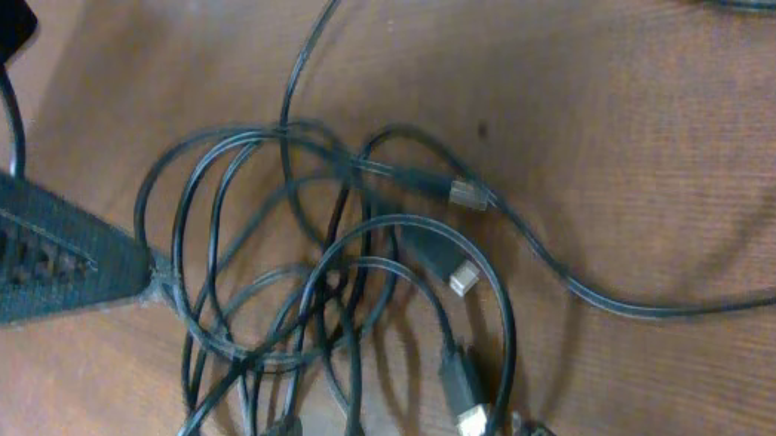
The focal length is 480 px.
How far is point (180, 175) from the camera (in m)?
0.320
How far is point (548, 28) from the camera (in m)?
0.175
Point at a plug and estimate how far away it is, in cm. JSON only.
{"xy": [456, 371], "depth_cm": 14.7}
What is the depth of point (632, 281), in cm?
13.1
